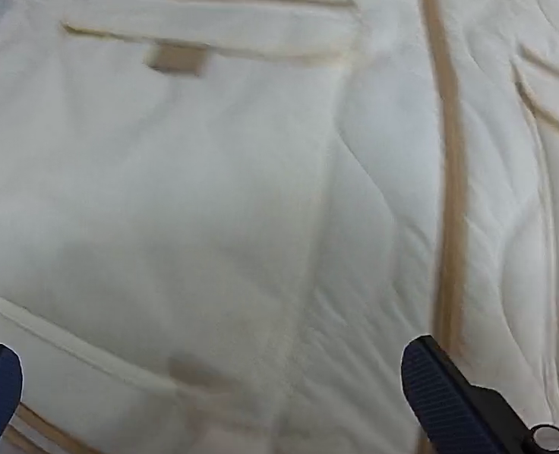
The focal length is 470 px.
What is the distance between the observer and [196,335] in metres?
0.171

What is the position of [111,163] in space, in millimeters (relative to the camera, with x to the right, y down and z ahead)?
(-72, -27, 193)

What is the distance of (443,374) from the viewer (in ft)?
0.325

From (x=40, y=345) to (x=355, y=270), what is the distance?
0.130 metres

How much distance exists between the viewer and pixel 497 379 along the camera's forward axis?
0.180m

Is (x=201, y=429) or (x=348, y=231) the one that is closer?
(x=201, y=429)

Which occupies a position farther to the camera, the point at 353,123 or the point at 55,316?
the point at 353,123

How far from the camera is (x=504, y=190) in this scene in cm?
21.5

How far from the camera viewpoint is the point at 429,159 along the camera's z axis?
0.217 meters

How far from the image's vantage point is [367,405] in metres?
0.170

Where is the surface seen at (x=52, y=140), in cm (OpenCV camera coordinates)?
(-10.3, -4.0, 19.5)

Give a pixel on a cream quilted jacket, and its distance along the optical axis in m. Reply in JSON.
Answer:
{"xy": [209, 138], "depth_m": 0.202}

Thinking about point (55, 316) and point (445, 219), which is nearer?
point (55, 316)

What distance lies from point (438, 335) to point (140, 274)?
12.4 cm

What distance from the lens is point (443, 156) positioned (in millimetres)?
218

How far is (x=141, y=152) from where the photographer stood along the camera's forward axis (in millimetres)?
196

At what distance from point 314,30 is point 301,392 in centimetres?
18.1

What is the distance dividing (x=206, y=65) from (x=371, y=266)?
123 mm
